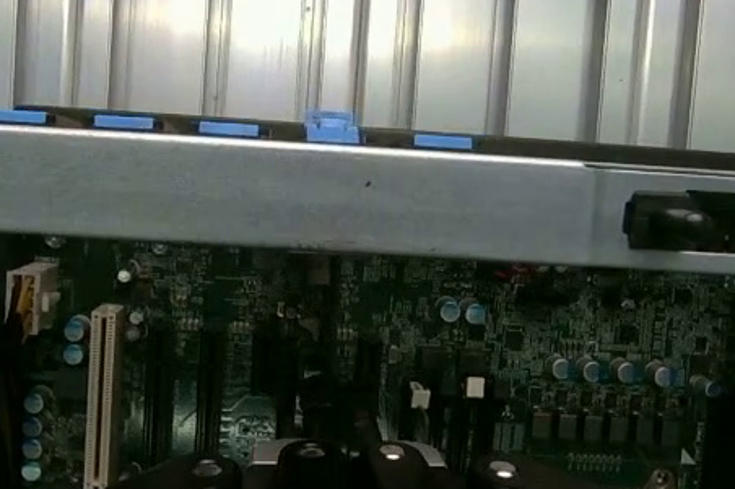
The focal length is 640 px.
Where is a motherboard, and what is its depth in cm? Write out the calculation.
Pixel: (595, 372)
Edge pixels: (25, 371), (712, 407)
Size in the image = sqrt((712 - 25)^2 + (407 - 371)^2) = 688 px
True size ≈ 27.6 cm
Distance = focal length * true size / size in the image = 640 * 27.6 / 688 = 25.7 cm
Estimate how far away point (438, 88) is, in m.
0.27
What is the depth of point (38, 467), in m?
0.25
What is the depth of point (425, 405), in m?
0.24
